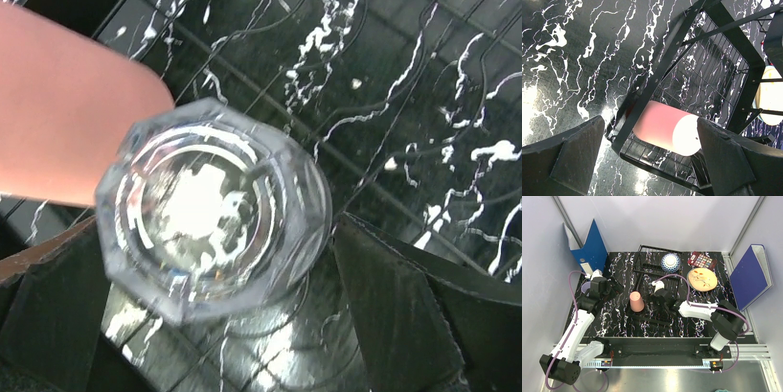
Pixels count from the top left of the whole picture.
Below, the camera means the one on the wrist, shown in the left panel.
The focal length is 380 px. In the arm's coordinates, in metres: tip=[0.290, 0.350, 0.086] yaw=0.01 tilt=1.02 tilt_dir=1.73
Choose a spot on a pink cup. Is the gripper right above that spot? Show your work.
Pink cup: pixel (24, 122)
Where the gripper would land: (223, 222)
Offset right in the picture ≈ -0.049 m
Offset up in the picture ≈ 0.030 m
Picture right, in the arm's axes = (cos(yaw), sin(yaw)) = (cos(0.01), sin(0.01)) = (1.000, 0.010)
Picture up, in the arm's axes = (-sin(yaw), cos(yaw)) = (-0.010, 1.000)
Move = offset right × picture right + offset up × picture up = -0.049 × (1.000, 0.010) + 0.030 × (-0.010, 1.000) = (-0.049, 0.030) m
Goal = tip + move = (0.290, 0.350) + (-0.049, 0.030) = (0.241, 0.380) m
Length of the move = √((-0.049)² + 0.030²) = 0.057 m
Lined up (within 0.02 m)? 0.057 ≥ 0.02, so no
